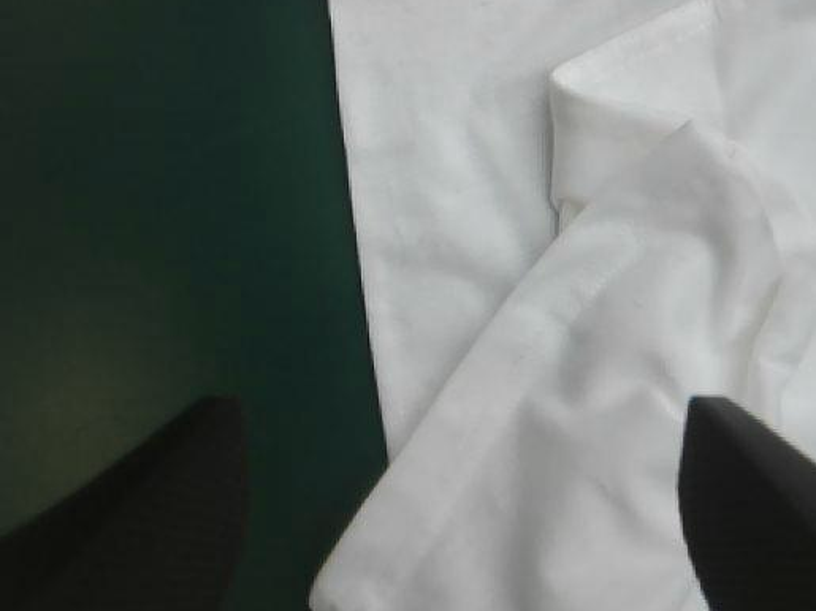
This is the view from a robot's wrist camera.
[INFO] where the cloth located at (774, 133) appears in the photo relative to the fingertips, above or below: Above.
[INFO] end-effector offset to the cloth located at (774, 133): Right 100 millimetres; up 16 millimetres; forward 149 millimetres.
